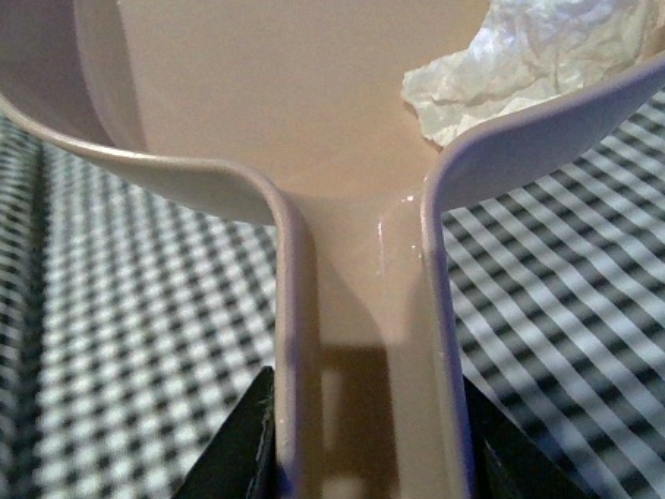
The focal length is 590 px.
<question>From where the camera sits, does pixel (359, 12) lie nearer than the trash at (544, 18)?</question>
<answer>no</answer>
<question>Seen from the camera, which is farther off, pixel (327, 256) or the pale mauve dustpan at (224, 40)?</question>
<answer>The pale mauve dustpan at (224, 40) is the farther one.</answer>
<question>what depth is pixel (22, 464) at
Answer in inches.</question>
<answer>It's roughly 13.8 inches from the lens.</answer>
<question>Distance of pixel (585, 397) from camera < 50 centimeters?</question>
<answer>yes</answer>
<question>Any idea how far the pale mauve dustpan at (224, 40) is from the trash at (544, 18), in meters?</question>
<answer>I get 0.101 meters.</answer>
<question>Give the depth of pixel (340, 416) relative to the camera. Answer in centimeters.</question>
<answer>It's about 9.3 centimeters away.</answer>
